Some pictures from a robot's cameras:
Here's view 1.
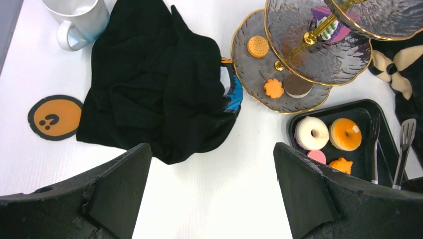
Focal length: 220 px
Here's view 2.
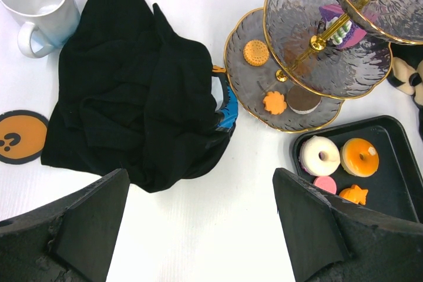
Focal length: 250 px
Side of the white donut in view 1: right.
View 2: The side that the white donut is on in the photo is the right.
